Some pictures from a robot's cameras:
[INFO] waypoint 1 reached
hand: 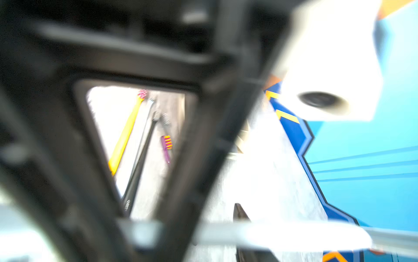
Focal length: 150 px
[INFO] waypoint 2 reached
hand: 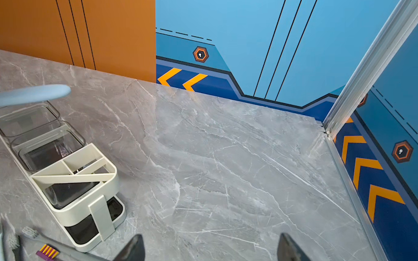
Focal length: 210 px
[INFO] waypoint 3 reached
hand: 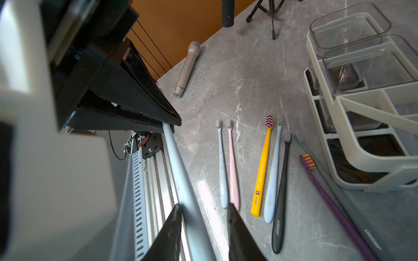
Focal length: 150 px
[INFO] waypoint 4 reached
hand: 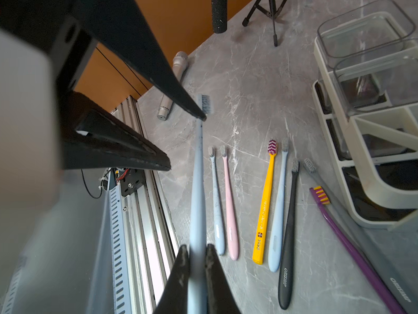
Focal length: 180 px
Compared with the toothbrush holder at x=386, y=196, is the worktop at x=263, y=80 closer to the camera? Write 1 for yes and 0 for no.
0
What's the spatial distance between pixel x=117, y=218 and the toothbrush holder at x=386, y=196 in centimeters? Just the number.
44.7
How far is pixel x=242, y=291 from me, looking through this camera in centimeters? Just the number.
24.5
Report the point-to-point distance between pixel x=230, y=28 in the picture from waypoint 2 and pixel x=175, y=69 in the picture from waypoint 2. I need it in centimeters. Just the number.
20.4
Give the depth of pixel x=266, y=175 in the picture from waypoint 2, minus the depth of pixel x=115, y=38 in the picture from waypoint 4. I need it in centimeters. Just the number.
40.3
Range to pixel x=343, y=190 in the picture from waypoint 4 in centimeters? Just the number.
24.0
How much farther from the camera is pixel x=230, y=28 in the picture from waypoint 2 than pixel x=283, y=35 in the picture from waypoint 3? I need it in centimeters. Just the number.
12.9
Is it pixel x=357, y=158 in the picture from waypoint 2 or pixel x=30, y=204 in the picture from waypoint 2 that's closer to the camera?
pixel x=30, y=204 in the picture from waypoint 2
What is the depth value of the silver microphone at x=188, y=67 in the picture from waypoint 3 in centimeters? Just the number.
53.0
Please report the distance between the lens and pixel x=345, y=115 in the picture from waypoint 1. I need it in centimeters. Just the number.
7.3
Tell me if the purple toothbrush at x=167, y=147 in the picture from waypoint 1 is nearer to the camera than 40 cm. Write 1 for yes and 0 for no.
1
